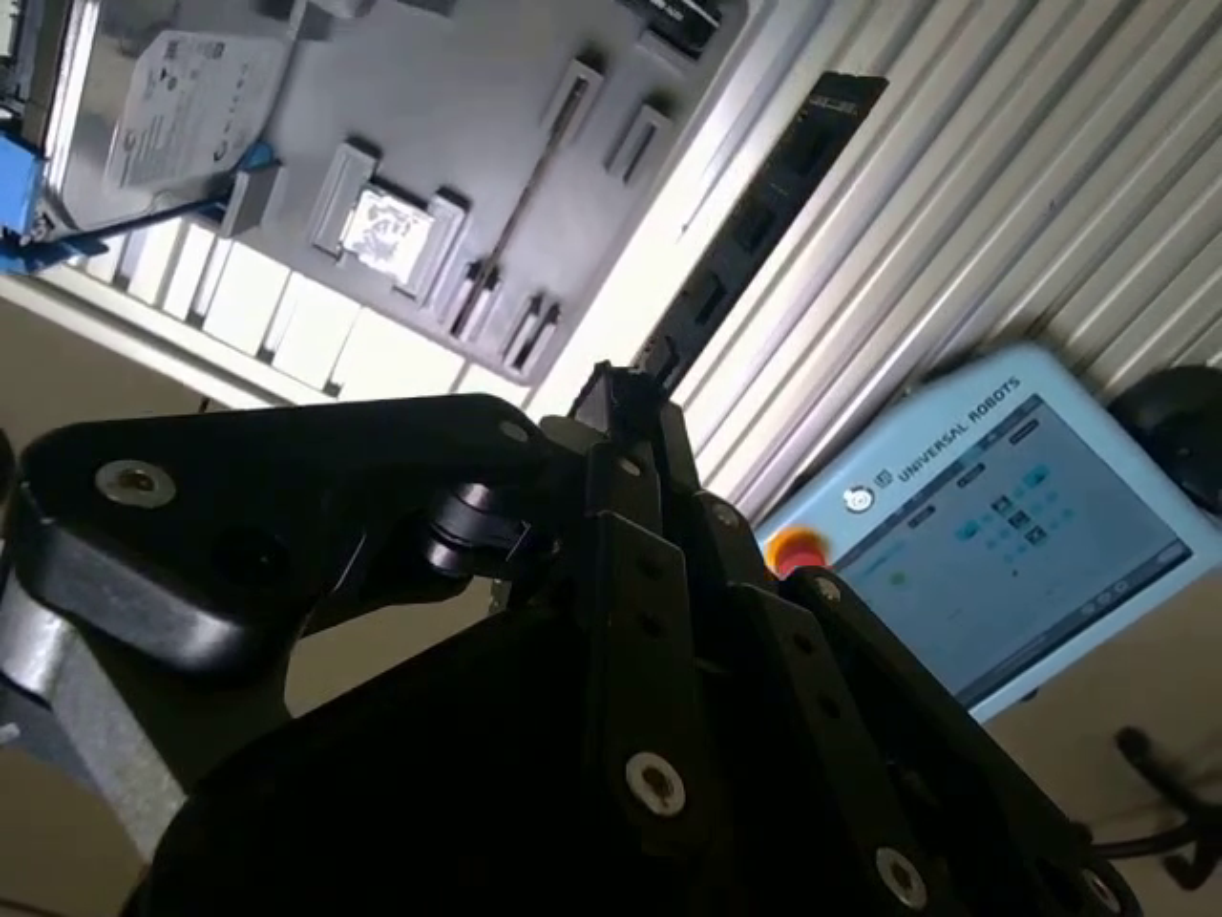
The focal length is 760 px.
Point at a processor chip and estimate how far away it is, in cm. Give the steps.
Pixel: (388, 230)
Edge pixels: (349, 216), (421, 252)
Size in pixels = sqrt((421 - 349)**2 + (252 - 216)**2) = 80 px
Real size ~ 3.7 cm
Distance from the camera = focal length * real size / size in pixels = 760 * 3.7 / 80 = 35.1 cm
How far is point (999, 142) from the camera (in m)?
0.367
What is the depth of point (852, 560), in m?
0.452
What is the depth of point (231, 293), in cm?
39.8
